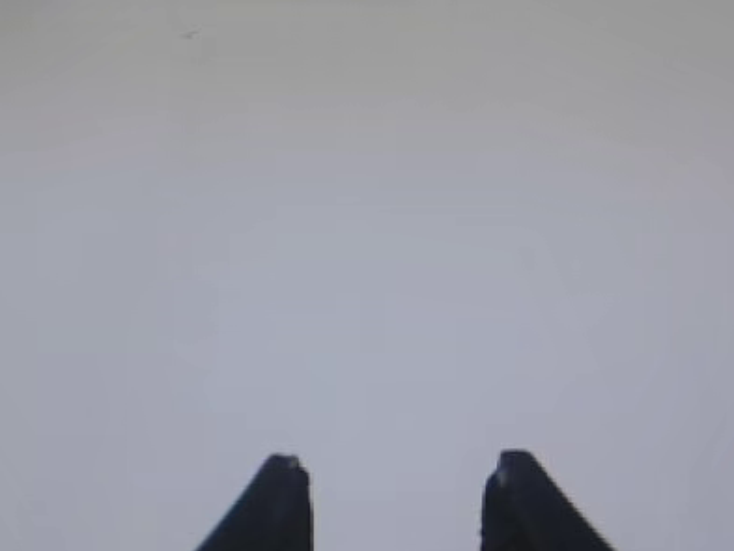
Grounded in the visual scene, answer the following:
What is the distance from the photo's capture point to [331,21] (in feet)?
1.73

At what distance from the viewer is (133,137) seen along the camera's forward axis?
1.567ft

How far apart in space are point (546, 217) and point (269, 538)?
0.34 meters

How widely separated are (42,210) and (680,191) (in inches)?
11.97

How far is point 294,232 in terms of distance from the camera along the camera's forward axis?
0.43 meters

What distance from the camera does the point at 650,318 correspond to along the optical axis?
0.38 metres

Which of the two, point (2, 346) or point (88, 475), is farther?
point (2, 346)

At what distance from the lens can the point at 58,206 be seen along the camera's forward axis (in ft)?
1.48

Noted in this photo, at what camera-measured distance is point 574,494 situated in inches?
13.23

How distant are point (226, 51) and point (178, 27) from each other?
40mm

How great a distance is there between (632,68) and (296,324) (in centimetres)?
23.1

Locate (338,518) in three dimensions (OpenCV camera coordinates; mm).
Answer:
(-10, 90, 338)

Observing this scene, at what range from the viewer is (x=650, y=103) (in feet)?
1.52

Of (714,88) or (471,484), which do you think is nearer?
(471,484)

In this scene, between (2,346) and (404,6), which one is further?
(404,6)

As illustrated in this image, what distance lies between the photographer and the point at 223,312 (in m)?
0.40

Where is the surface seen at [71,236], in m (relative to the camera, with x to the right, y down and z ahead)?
(-0.138, -0.018, 0.438)

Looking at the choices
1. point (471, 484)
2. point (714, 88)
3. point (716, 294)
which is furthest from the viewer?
point (714, 88)

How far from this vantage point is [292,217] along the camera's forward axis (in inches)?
17.08

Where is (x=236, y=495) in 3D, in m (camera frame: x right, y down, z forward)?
(-0.049, 0.083, 0.347)

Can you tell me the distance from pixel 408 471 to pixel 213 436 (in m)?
0.08

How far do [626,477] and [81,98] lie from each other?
1.125ft

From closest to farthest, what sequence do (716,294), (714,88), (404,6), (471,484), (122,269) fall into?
(471,484) → (716,294) → (122,269) → (714,88) → (404,6)
